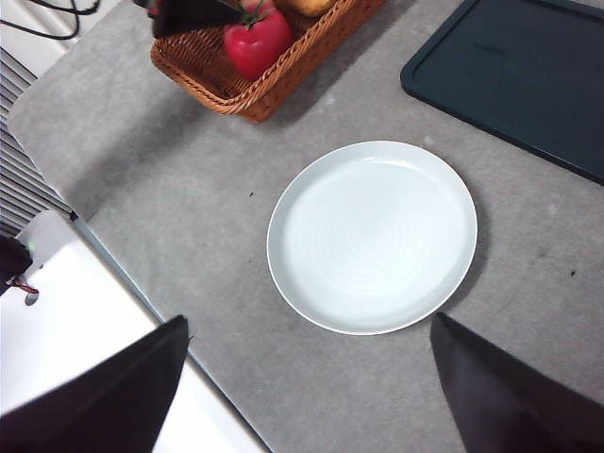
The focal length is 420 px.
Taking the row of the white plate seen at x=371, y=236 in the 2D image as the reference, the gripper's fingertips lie below it.
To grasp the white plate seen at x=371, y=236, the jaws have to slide right.
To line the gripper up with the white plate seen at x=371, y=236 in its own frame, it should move 5.6 centimetres right and 7.6 centimetres down.
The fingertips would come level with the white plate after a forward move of 25.0 centimetres.
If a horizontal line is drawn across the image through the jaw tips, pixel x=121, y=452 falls below it.
